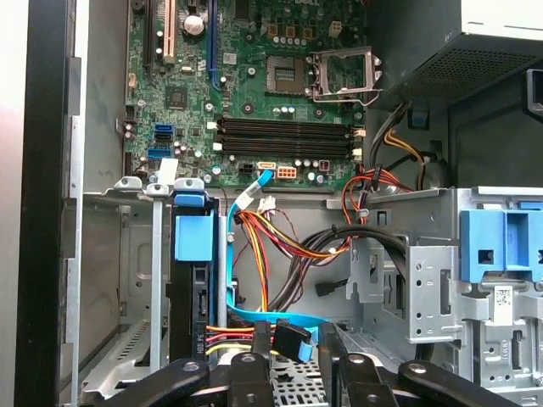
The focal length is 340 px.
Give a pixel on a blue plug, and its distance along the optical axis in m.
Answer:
(290, 338), 0.153 m

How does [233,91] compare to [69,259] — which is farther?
[233,91]

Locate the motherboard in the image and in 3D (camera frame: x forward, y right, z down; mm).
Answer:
(254, 86), at (348, -18, -127)

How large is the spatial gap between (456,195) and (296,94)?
0.199 m

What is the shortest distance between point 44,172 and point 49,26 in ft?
0.250

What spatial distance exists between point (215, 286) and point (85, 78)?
0.140 meters

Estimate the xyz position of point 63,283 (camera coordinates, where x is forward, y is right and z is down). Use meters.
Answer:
(0.173, -0.109, 0.039)

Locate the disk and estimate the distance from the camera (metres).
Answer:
(192, 236), 0.196 metres

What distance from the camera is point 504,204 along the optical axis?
0.716ft

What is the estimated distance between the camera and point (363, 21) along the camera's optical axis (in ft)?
1.198

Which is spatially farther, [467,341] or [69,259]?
[467,341]

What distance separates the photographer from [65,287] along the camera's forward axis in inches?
6.90

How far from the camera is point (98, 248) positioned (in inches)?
10.80

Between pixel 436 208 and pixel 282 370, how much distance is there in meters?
0.166

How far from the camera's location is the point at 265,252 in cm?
35.5

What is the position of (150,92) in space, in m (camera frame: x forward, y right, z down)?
(0.333, -0.121, -0.115)

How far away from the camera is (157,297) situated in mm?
195

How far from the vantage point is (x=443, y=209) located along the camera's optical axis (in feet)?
0.752

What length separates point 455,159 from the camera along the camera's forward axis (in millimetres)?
375

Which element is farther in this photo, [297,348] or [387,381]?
[297,348]
